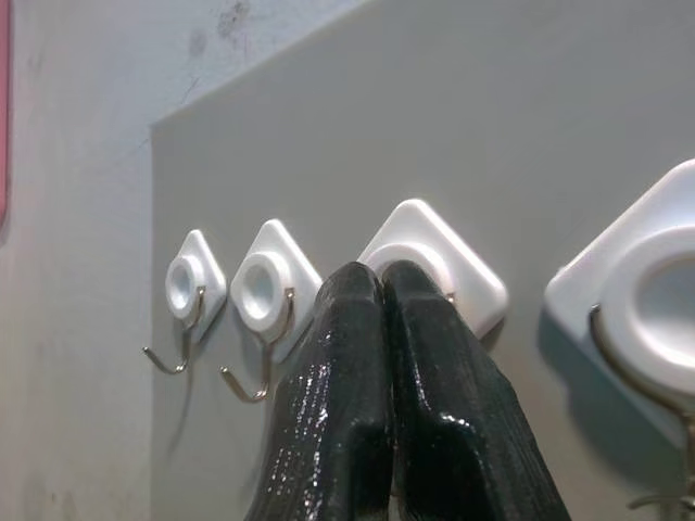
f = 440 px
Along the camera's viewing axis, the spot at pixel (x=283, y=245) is 15.9 centimetres out.
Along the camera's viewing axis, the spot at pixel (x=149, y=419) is 25.3 centimetres out.
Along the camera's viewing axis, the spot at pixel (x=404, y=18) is 12.9 centimetres out.
